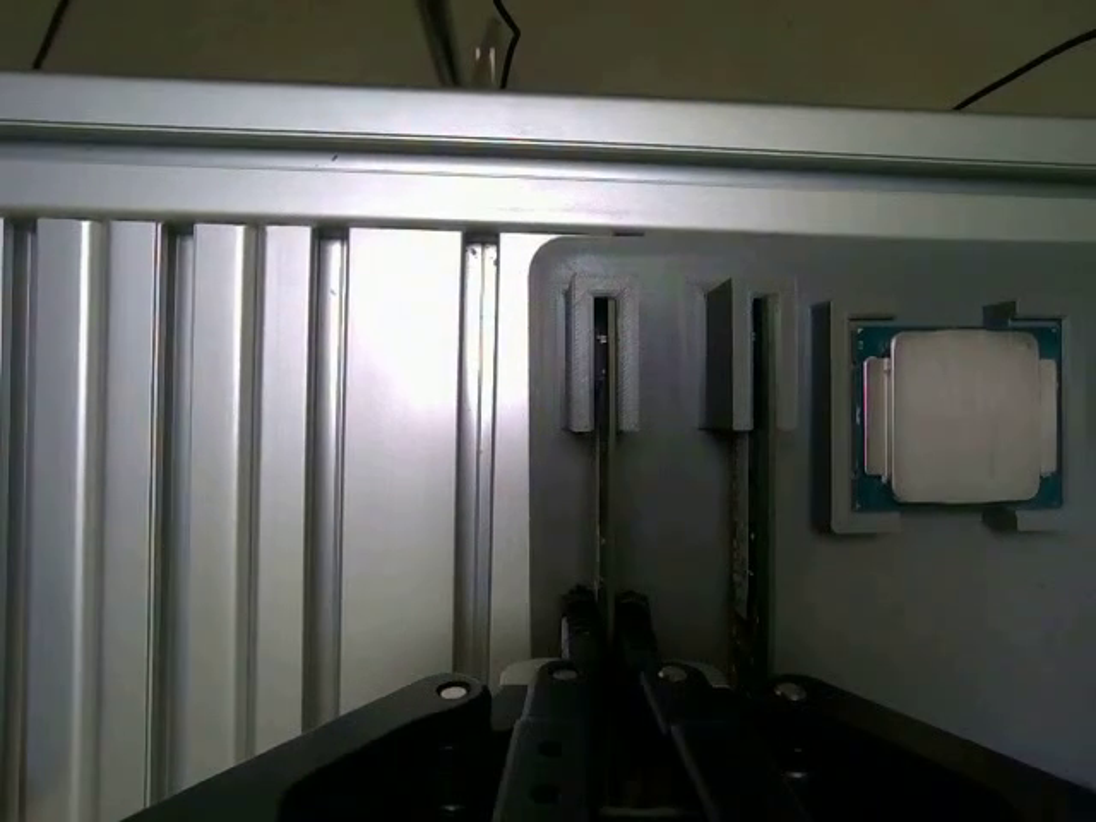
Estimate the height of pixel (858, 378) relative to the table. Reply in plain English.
Pixel (858, 378) is 0.019m above the table.
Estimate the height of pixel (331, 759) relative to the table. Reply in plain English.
Measured up from the table, pixel (331, 759) is at 0.096m.
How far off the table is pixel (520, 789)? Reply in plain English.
Measured up from the table, pixel (520, 789) is at 0.102m.
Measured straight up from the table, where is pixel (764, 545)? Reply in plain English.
Relative to the table, the height of pixel (764, 545) is 0.026m.
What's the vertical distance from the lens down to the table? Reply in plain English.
The camera is 0.178m above the table.
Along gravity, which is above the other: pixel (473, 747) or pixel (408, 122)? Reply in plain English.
Of pixel (473, 747) and pixel (408, 122), pixel (473, 747) is higher.
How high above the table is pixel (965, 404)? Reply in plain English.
Measured up from the table, pixel (965, 404) is at 0.022m.
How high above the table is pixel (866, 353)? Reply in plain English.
Measured up from the table, pixel (866, 353) is at 0.019m.
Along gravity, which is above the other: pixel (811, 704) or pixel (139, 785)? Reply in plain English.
The one that's higher is pixel (811, 704).
